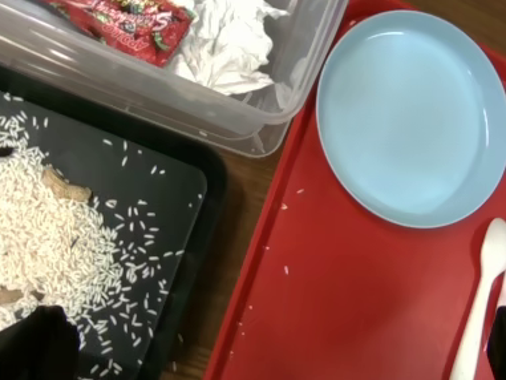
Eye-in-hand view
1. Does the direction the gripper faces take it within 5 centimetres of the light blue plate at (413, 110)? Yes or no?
no
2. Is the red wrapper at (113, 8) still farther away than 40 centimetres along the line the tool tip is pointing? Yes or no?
no
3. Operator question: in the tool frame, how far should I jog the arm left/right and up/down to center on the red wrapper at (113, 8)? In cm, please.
You'd move 11.9 centimetres to the left and 4.6 centimetres up.
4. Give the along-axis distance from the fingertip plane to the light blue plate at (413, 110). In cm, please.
Approximately 29.6 centimetres.
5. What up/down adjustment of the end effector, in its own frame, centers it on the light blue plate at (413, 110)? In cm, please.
It's 4.3 centimetres down.
